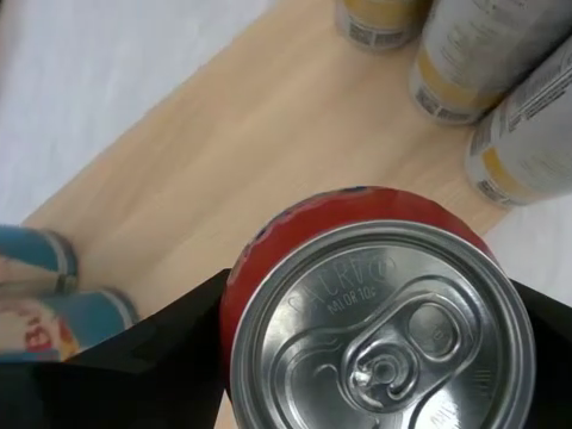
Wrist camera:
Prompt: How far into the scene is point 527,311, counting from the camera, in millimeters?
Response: It's roughly 73 millimeters from the lens.

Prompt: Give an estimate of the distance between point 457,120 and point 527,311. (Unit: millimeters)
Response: Somewhere around 166 millimeters.

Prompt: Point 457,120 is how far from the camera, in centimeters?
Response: Somewhere near 21.4 centimeters.

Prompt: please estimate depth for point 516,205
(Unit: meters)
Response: Looks like 0.200 meters.

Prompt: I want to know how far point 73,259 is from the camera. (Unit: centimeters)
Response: Approximately 24.1 centimeters.

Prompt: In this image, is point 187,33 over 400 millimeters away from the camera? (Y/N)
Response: N

